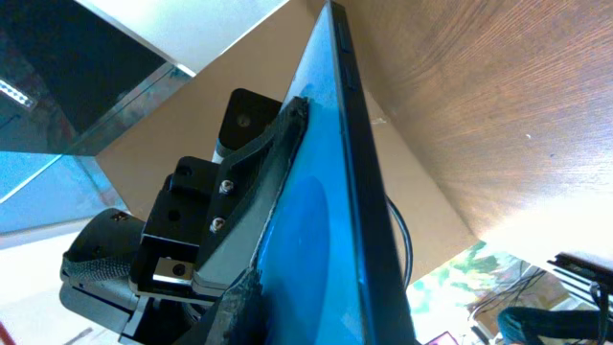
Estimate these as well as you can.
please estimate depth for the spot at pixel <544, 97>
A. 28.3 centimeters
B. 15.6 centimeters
A
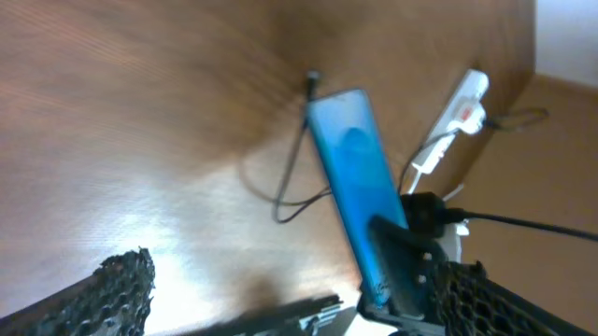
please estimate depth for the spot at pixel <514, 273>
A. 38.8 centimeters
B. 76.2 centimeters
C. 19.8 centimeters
B
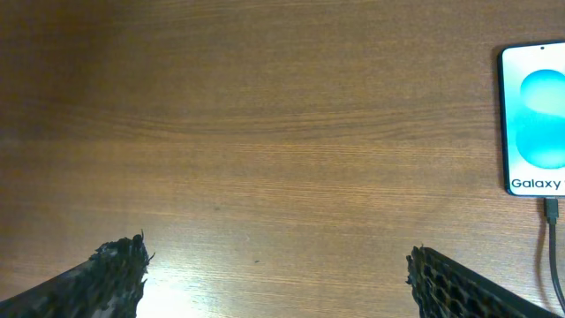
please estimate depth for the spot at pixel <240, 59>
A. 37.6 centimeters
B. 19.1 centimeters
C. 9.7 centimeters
A
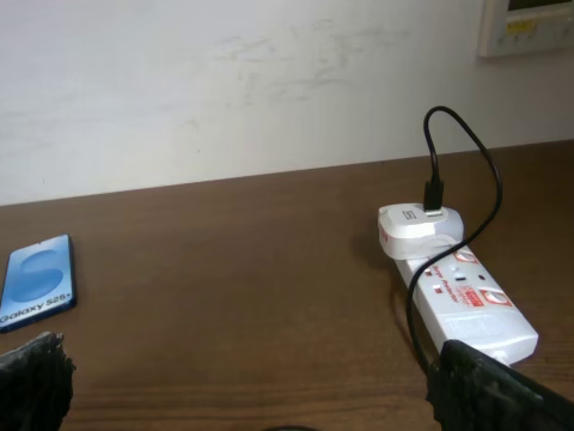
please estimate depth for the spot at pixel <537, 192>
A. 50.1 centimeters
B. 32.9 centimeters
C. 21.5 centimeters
A
